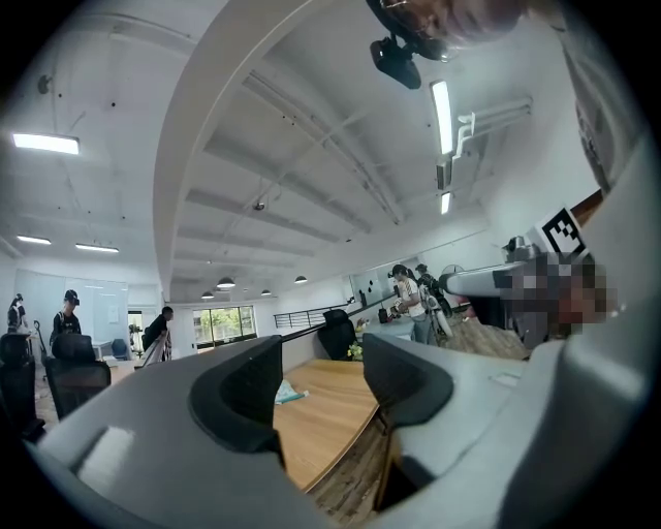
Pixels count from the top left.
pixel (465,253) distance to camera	4.258 m.
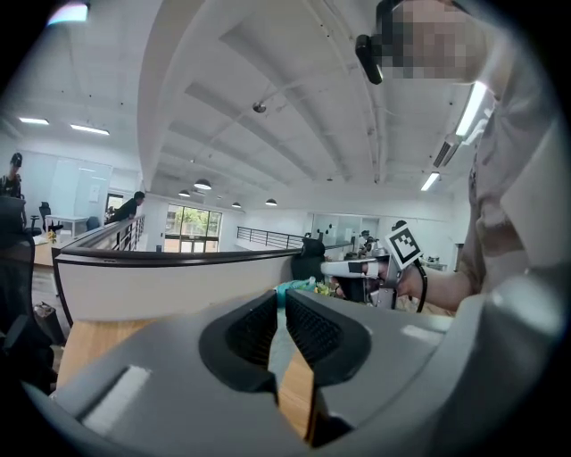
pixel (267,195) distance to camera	6.910 m.
